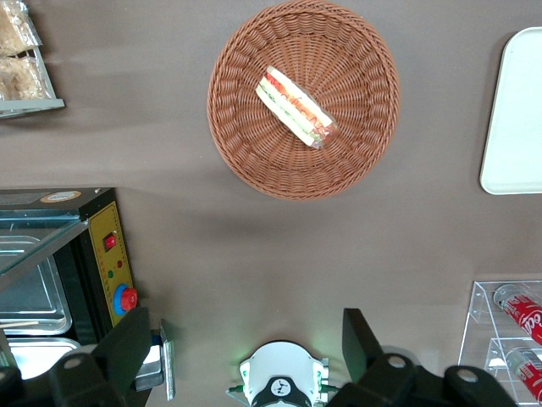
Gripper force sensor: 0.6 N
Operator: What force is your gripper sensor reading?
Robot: My gripper force sensor is reading 0.6 N.
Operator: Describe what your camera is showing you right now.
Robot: A wrapped sandwich lies in a round brown wicker basket on a grey surface, with a white tray and red bottles or cans in a clear holder on the right, bagged food at the upper left, an oven-like appliance with a yellow panel at the left, and dark gripper parts along the bottom.
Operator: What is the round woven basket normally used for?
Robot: It is normally used for holding or serving items such as food.
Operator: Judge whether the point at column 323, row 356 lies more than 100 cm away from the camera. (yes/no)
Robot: no
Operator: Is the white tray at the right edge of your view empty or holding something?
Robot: The part of the white tray in view is empty.
